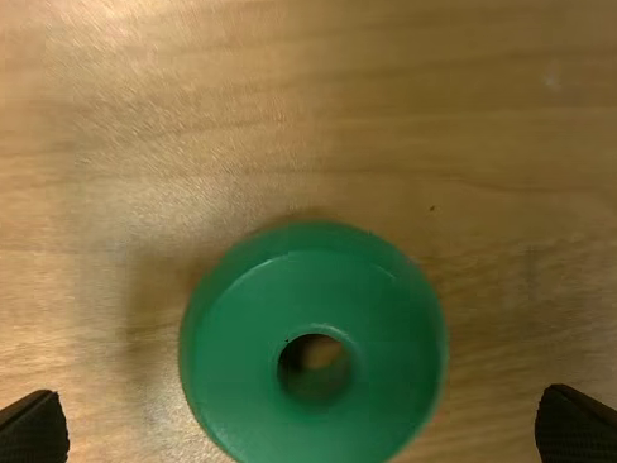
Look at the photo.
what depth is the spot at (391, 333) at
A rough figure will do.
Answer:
About 0.10 meters.
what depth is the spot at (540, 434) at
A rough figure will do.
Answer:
About 0.08 meters.
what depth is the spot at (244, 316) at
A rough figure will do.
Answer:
About 0.10 meters.
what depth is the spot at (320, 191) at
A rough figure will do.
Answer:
About 0.11 meters.
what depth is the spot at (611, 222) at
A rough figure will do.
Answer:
About 0.12 meters.
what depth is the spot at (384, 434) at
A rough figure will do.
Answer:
About 0.10 meters.
